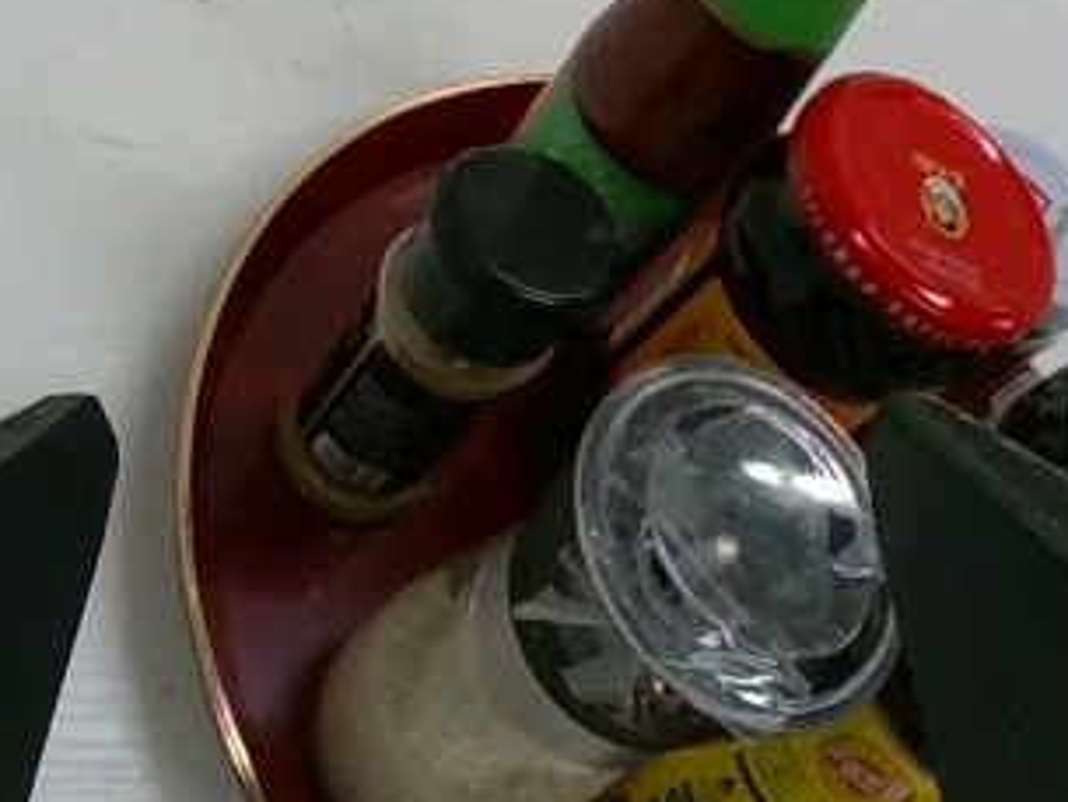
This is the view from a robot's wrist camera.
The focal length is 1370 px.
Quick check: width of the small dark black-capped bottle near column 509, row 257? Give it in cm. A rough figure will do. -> 3
